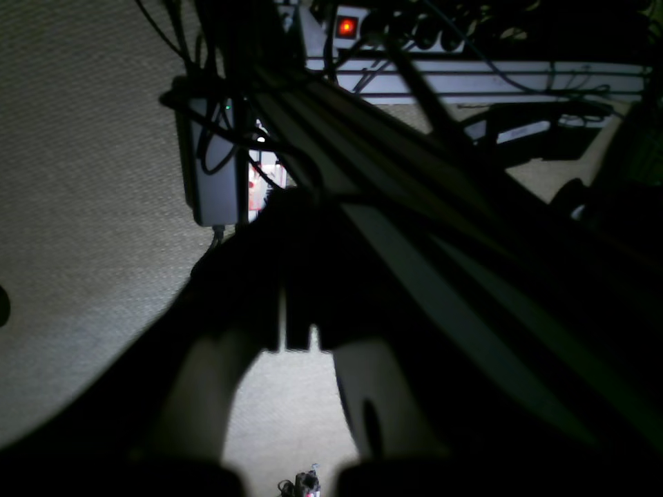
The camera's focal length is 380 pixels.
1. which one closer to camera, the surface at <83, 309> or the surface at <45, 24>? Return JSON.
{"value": "surface at <45, 24>"}
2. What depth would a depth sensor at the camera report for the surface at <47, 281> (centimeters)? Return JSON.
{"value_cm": 60.8}
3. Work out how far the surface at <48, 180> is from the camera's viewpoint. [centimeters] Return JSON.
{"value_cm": 53.3}
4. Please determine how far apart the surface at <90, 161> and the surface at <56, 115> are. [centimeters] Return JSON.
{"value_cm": 7.3}
